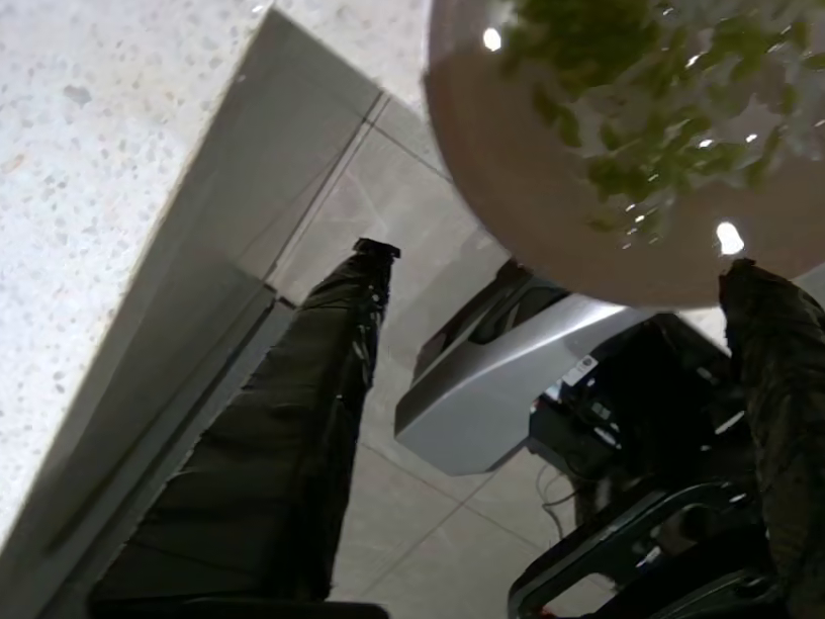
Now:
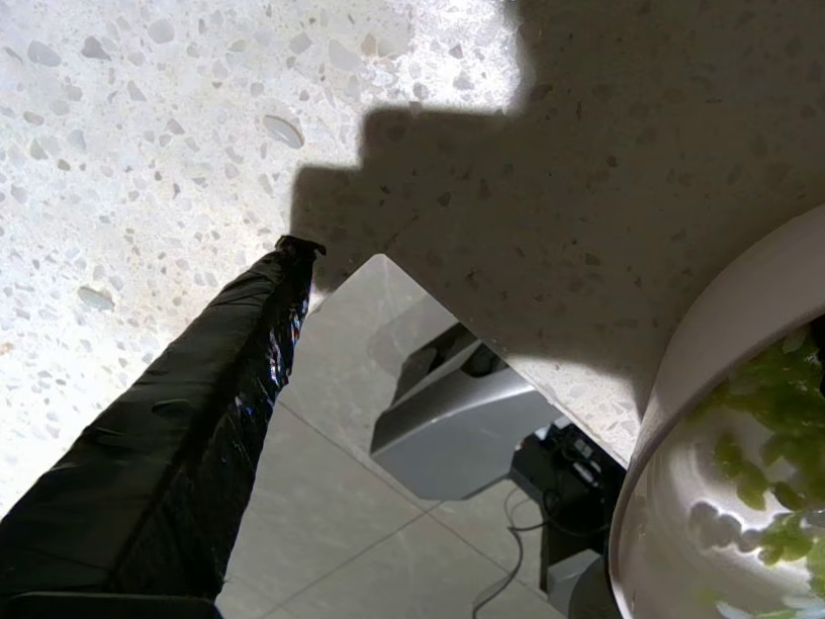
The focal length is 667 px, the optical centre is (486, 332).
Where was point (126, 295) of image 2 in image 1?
[99, 87]
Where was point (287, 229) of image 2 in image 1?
out of view
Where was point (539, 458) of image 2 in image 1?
[557, 425]
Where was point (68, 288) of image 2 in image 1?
[56, 91]
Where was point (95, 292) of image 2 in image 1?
[76, 90]
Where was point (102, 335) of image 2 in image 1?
[86, 130]
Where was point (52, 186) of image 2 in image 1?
out of view
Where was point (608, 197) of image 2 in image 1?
out of view
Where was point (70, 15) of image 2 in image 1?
out of view
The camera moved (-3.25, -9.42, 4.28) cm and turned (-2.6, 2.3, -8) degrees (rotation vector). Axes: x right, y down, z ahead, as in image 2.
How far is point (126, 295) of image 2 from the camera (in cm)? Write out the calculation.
Same point in image 1: (99, 87)
Lens distortion: small
With the camera's turn undone = (99, 87) rotated by (2.6, -2.3, 8) degrees = (96, -10)
Shift in y = -10 - 295 = -305 px
Pixels from centre = -10 - 332 = -342 px
Depth = (focal length * move down - pixels from centre * move ahead) / shift = (667 * (-9.42) - (-342) * 4.28) / (-305) = (-6283.14 - (-1463.76)) / (-305) = -4819.38 / (-305) = 15.8 cm
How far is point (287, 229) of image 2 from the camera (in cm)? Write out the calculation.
Same point in image 1: out of view, so can't triangulate
Estimated depth ~ 14.1 cm
